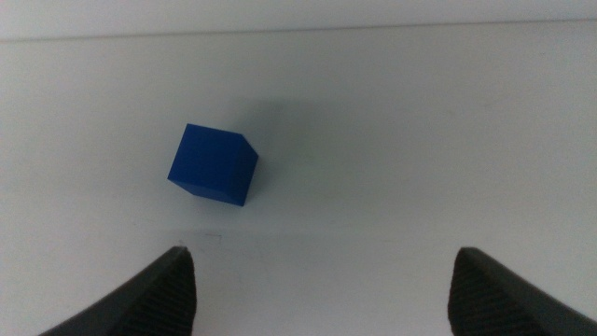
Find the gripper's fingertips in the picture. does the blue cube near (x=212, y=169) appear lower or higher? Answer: Higher
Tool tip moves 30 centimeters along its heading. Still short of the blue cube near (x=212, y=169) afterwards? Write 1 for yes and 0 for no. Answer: 0
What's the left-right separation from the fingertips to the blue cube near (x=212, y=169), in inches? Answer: Left: 2.9 inches
